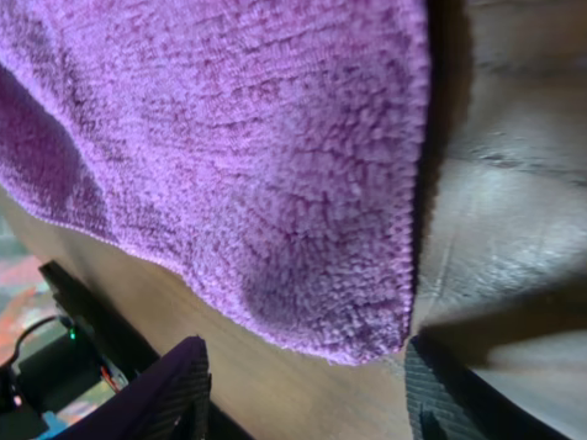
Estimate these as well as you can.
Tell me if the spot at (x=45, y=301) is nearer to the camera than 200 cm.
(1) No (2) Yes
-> 2
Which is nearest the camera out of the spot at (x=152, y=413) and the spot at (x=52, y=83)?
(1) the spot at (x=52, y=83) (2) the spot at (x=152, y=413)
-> 2
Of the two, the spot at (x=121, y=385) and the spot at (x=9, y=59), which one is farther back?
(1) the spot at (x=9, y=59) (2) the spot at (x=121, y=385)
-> 2
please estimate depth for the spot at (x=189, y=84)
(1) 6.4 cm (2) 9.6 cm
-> 2
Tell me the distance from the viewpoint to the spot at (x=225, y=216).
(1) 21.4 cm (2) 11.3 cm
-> 2
